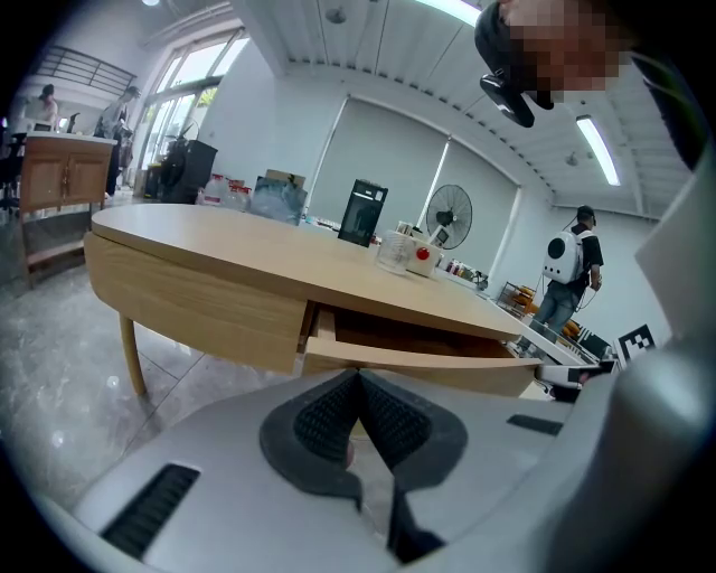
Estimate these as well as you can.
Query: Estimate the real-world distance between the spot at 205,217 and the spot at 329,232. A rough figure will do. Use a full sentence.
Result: The distance of the spot at 205,217 from the spot at 329,232 is about 229 centimeters.
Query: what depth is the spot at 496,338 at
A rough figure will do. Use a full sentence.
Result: The depth of the spot at 496,338 is 21 centimeters.
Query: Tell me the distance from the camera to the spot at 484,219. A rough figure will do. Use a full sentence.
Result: The spot at 484,219 sits 260 centimeters from the camera.
